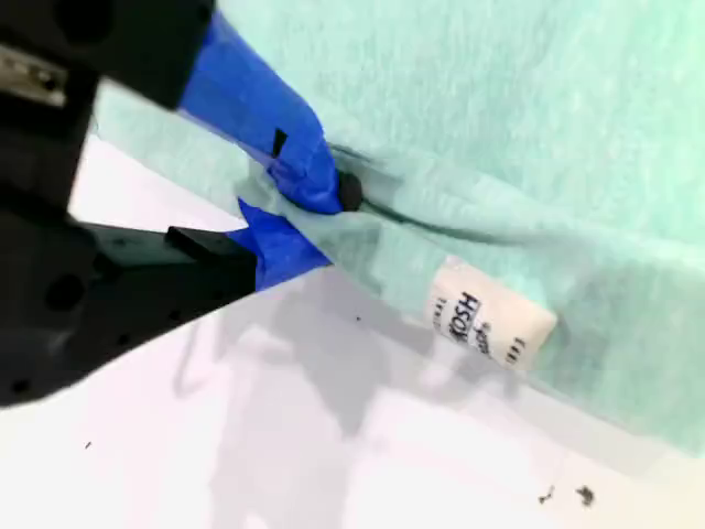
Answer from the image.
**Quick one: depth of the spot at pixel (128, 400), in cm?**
17.5 centimetres

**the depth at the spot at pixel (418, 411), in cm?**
10.5 centimetres

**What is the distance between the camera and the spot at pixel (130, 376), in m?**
0.177 metres

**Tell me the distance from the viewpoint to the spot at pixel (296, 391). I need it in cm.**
12.6 centimetres

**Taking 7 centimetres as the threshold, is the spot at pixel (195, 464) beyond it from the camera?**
yep

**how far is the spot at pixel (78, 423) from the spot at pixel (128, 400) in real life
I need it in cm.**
3.9 centimetres

